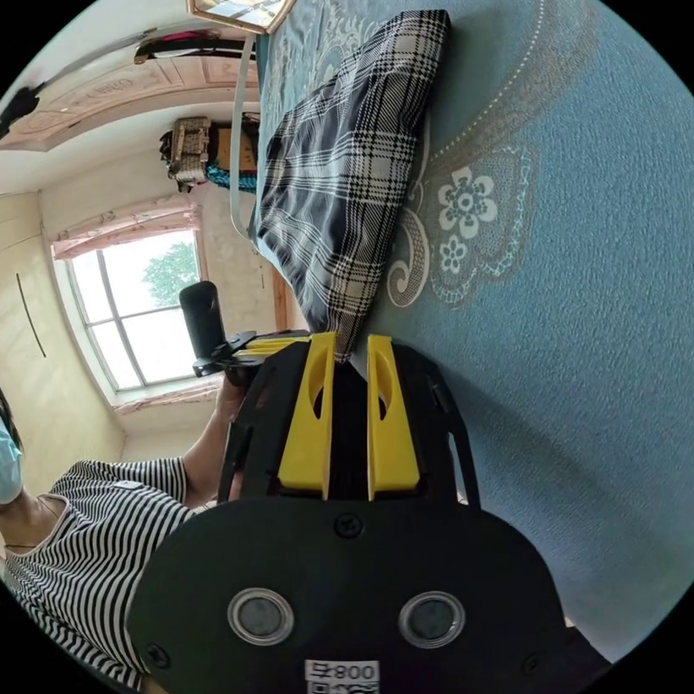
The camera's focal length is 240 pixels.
How far back from the spot at pixel [219, 153] is the spot at pixel [153, 324] along the optical axis?
Options: 1.100 metres | 0.602 metres | 2.011 metres | 0.329 metres
1.100 metres
What's the distance to the spot at pixel [501, 445] from the camera position?
Options: 0.086 metres | 0.048 metres
0.086 metres
Let me know the depth of the spot at pixel [211, 209].
Options: 17.752 metres | 3.839 metres | 1.786 metres | 8.256 metres
1.786 metres
Camera-to-spot at pixel [387, 529] range?
Options: 0.320 metres | 0.044 metres | 0.085 metres | 0.165 metres
0.044 metres
Please tell me the depth of the spot at pixel [409, 484] as seen from the camera.
Options: 0.106 metres | 0.059 metres | 0.191 metres | 0.033 metres
0.059 metres
From this vantage point, how far off is the spot at pixel [396, 303]?
Options: 0.217 metres | 0.137 metres | 0.344 metres
0.137 metres
